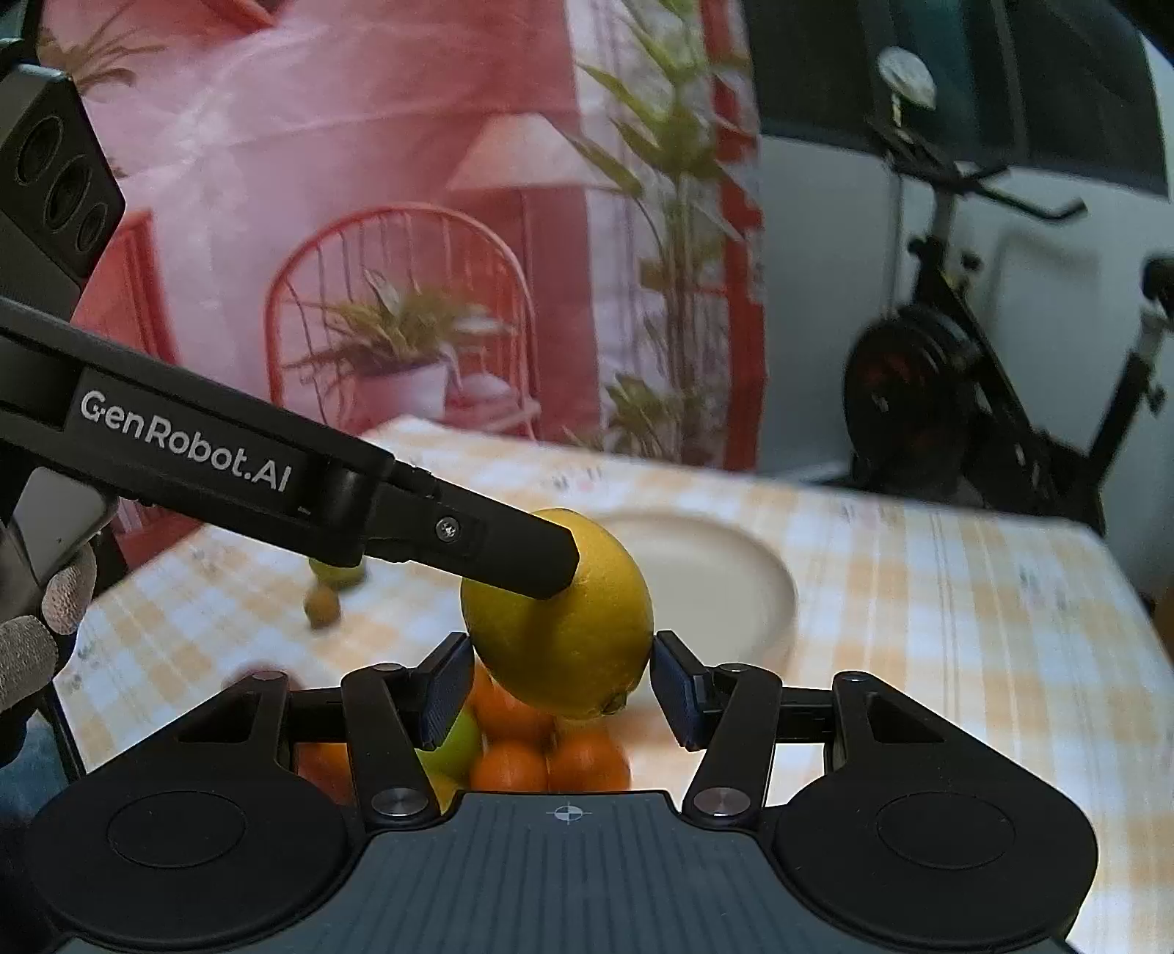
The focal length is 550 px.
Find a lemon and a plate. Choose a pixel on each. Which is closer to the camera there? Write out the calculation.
Lemon: at (572, 654), depth ≈ 14.6 cm
Plate: at (723, 591), depth ≈ 36.0 cm
Depths: 14.6 < 36.0
Closer to the camera: lemon
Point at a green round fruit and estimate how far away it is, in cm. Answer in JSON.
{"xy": [344, 581], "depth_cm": 41.1}
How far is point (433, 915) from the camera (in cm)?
4.0
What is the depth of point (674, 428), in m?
1.025
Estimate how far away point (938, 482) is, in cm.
110.8
